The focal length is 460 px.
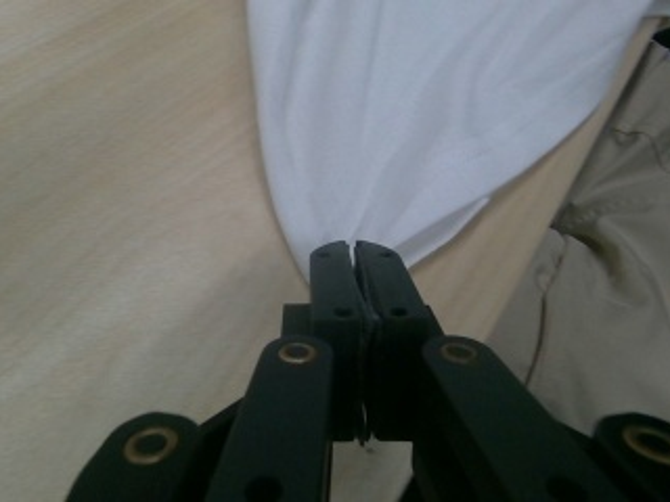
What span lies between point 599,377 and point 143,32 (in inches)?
9.81

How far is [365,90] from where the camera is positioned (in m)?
0.146

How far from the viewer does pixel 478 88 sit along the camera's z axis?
0.555ft

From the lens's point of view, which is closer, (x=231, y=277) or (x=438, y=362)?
(x=438, y=362)

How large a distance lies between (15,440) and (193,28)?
0.409 ft

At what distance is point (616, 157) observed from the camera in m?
0.337

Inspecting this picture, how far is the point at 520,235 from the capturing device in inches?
5.78

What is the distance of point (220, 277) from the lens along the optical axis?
0.112 meters

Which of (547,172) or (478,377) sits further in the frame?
(547,172)

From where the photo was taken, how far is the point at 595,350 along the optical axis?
23.9cm

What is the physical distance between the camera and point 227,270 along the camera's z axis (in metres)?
0.113

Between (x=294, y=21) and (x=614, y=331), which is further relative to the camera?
(x=614, y=331)

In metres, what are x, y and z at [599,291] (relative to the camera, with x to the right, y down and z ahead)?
(0.146, 0.023, 0.260)

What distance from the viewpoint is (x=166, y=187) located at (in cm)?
11.8

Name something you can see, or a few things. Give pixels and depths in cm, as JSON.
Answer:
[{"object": "white cloth", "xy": [407, 116], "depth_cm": 14.6}]

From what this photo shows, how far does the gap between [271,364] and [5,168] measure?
9.1cm

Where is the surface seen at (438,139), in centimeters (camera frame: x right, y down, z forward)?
(3.3, -3.6, 14.7)

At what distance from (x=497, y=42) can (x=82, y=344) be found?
17.8 centimetres
